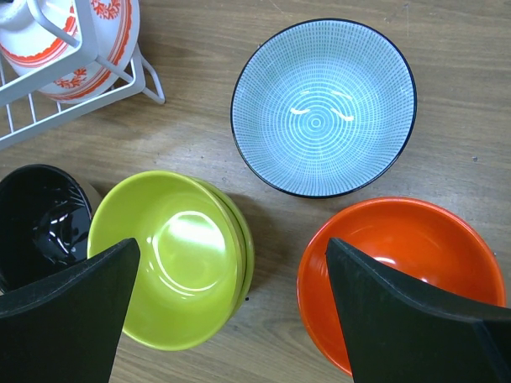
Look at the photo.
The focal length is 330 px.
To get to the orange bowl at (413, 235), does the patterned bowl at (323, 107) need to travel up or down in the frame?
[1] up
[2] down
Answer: 2
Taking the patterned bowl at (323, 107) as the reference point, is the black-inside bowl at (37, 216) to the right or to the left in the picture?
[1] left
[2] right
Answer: 1
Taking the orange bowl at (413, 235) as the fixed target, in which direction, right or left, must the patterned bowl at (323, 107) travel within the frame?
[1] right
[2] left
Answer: 1
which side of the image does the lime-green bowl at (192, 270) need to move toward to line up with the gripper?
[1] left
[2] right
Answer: 2
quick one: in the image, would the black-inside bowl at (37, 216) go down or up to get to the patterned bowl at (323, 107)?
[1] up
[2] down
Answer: 1
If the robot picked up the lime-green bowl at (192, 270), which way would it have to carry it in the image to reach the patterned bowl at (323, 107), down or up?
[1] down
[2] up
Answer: 2
